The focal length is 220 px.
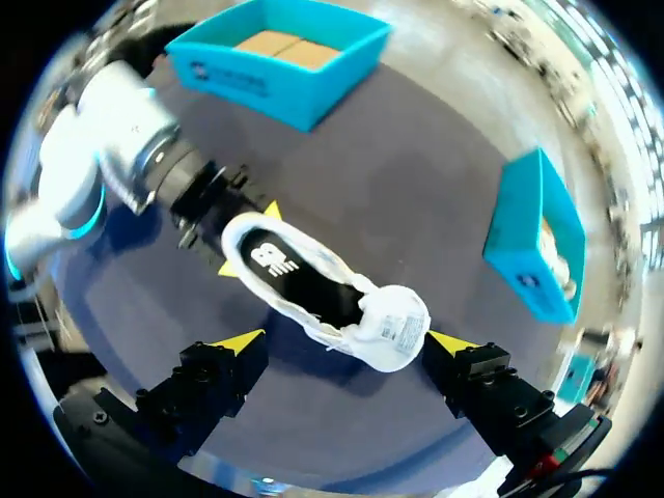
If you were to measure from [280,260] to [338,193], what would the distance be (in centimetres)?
14.3

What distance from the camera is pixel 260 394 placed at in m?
0.280

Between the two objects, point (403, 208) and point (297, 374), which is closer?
point (297, 374)

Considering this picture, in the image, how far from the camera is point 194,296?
272mm

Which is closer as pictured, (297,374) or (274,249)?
(274,249)

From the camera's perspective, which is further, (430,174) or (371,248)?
(430,174)

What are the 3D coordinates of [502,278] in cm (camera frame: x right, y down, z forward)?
(35.6, 5.3, 40.5)

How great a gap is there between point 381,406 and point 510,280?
38.2cm

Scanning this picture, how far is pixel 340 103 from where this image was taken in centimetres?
35.3

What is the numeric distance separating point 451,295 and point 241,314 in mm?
360

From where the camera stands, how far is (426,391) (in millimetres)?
343

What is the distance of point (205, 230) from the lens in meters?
0.285

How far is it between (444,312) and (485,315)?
12.1cm

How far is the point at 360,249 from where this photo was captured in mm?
336

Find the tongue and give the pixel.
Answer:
[394,327]

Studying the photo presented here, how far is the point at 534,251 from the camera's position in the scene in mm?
267

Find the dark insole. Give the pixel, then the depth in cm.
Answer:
(275,260), 26.8 cm

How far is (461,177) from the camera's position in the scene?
398 mm

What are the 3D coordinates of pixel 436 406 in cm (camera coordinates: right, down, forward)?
(18.6, 31.3, 34.6)
